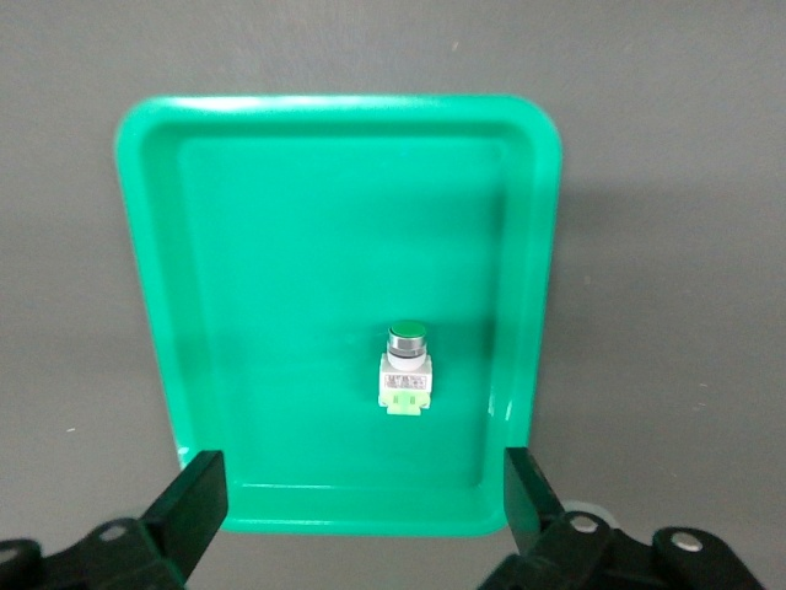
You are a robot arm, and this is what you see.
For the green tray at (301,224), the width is 263mm.
